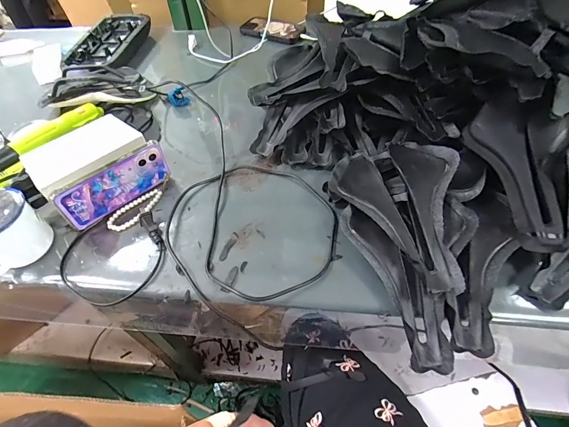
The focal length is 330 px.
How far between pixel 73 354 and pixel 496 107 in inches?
49.12

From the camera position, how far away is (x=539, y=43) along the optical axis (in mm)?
390

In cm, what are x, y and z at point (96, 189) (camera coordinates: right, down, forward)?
(-27.6, -3.6, 46.1)

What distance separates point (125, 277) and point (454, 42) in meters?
0.586

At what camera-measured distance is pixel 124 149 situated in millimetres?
469

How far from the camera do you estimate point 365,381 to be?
46.4 centimetres

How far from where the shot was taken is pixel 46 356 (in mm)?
1017

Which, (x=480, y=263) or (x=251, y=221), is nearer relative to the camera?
(x=480, y=263)

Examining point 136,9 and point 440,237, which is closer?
point 440,237

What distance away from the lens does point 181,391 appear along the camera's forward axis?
1.080 metres

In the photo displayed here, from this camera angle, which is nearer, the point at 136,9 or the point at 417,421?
the point at 417,421

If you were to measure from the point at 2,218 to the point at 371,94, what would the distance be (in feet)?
1.803

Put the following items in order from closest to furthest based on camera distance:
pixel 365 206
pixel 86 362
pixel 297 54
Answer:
1. pixel 365 206
2. pixel 297 54
3. pixel 86 362

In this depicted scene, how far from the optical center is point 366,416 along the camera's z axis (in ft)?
1.398

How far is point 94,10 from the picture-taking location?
5.368 feet

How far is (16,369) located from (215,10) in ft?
4.577

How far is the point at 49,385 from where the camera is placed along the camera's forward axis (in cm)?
114.4

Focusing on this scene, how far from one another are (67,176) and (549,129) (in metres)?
0.643

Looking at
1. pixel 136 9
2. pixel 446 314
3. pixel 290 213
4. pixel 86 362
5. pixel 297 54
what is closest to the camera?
pixel 446 314

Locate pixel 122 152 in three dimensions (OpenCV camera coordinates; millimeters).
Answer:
(-240, -91, 468)

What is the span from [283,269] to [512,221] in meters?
0.292

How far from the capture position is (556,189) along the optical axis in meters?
0.418

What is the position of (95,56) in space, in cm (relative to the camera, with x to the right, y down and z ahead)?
(-46.9, -38.7, 77.7)
